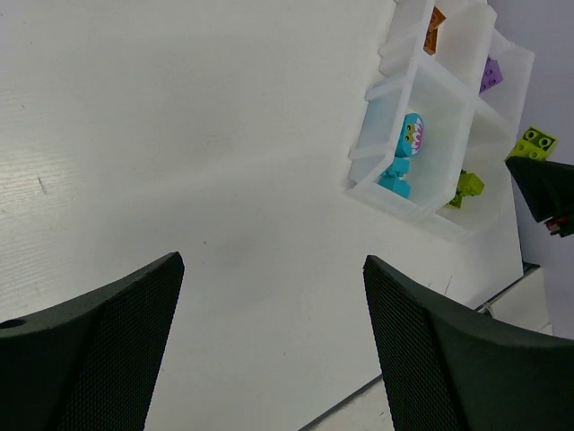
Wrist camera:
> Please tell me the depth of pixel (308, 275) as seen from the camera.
~18.0in.
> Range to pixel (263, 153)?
~16.5in.
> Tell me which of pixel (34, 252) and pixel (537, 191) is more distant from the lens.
Pixel (537, 191).
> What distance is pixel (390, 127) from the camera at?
~16.6in.
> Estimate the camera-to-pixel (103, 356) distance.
~3.4in.
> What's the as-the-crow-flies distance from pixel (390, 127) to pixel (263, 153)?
~6.2in.
